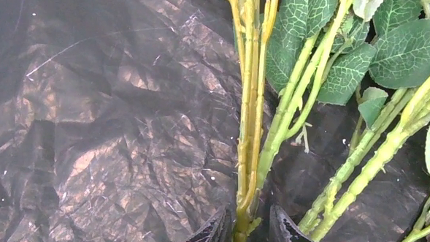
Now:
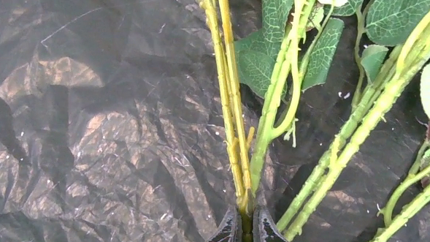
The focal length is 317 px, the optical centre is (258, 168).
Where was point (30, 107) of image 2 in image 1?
[14, 144]
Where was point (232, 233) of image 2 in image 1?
on the gripper
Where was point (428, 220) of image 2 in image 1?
out of view
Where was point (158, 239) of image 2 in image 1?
out of view
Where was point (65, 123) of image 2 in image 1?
[50, 162]
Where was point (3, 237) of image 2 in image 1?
out of view
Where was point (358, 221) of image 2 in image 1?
out of view
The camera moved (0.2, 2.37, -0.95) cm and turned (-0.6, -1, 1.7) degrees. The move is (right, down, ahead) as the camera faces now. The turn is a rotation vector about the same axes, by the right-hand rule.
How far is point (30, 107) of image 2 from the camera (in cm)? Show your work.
In image 1: (14, 144)
Lens distortion: small
Corrected for the turn = (14, 144) rotated by (0.6, 1, -1.7) degrees = (22, 148)
Parallax in y = 148 - 107 = 41 px
Pixels from centre = 148 - 168 = -20 px
Depth = (focal length * move down - pixels from centre * move ahead) / parallax = (317 * 2.37 - (-20) * (-0.95)) / 41 = (751.29 - 19) / 41 = 732.29 / 41 = 17.9 cm
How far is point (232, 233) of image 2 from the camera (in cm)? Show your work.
In image 1: it moves with the camera, so can't triangulate
Depth by eye ≈ 10.5 cm
